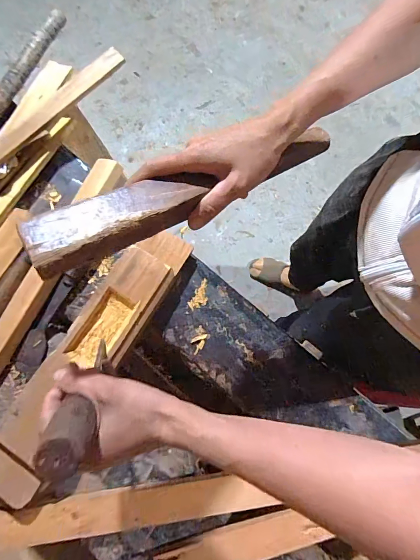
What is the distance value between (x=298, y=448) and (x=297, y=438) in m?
0.011

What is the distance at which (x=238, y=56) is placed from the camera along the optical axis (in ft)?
4.501

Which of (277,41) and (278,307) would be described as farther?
(277,41)

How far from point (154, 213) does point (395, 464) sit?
0.864 feet

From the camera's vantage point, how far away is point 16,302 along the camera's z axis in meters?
0.530

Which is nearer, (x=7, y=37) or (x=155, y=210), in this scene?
(x=155, y=210)

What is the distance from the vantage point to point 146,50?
1336mm

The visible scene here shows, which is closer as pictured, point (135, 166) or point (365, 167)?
point (365, 167)

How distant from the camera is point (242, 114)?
1350 mm

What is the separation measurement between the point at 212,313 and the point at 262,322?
0.271ft

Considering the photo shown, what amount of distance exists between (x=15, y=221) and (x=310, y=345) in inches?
21.45

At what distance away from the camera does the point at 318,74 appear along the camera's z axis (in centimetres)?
28.8

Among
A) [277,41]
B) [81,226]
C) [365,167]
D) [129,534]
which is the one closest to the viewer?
[81,226]

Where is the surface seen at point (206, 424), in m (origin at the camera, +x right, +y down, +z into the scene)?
(-0.004, 0.117, 0.304)

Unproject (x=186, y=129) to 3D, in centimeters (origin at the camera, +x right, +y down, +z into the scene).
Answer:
(-9.9, -64.3, 132.3)

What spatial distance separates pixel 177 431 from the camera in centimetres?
30.3

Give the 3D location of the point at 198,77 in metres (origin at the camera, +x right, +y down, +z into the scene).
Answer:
(-0.052, -0.899, 1.344)

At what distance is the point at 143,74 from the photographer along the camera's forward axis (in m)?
1.334

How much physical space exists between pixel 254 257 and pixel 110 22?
1.232 metres

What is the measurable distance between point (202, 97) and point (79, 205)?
1293 mm

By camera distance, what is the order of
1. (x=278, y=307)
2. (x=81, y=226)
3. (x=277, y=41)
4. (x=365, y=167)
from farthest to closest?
(x=277, y=41) > (x=278, y=307) > (x=365, y=167) > (x=81, y=226)

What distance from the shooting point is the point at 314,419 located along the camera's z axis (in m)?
0.546

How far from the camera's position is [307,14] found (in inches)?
55.25
